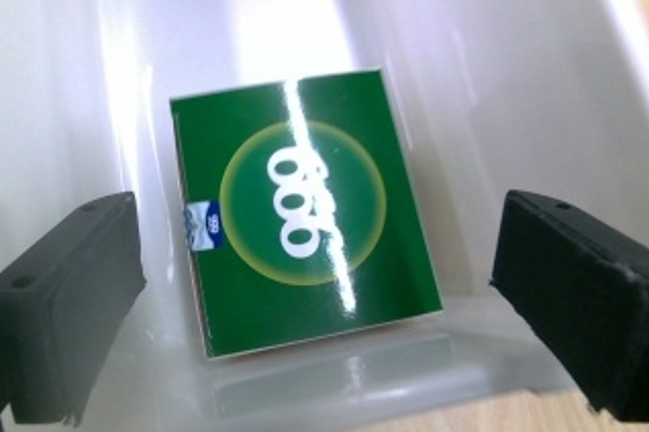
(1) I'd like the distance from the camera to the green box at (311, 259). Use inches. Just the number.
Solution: 5.6
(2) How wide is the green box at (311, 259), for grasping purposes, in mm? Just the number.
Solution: 73
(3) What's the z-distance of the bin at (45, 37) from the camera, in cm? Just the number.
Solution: 17.9
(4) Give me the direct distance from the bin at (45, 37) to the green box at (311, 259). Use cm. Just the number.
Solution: 14.0
